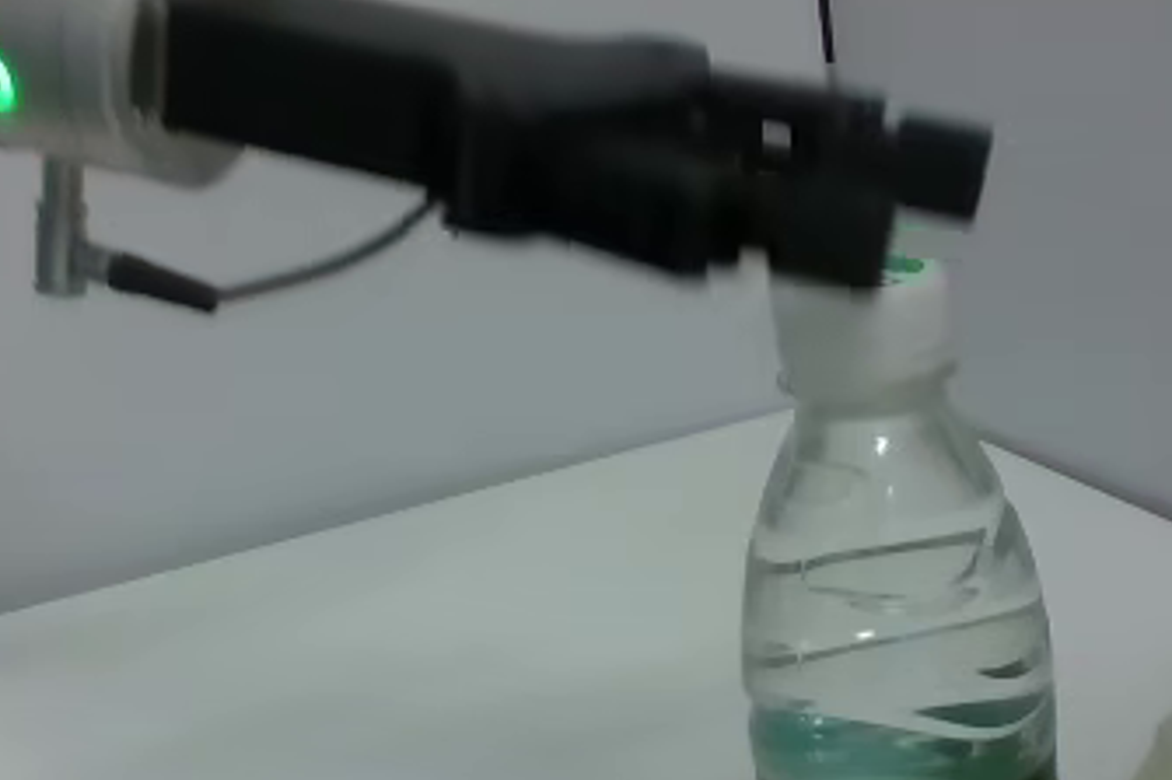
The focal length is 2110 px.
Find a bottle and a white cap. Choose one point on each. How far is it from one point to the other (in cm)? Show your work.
Bottle: at (893, 606), depth ~ 38.1 cm
White cap: at (855, 344), depth ~ 36.8 cm
Difference in the image plane ~ 4.6 cm
Depth difference = 38.1 - 36.8 = 1.3 cm
Straight-line distance = sqrt(difference in the image plane**2 + depth difference**2) = sqrt(4.6**2 + 1.3**2) = 4.8 cm
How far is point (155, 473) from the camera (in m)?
0.837
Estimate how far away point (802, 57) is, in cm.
85.7
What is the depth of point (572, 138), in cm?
37.3
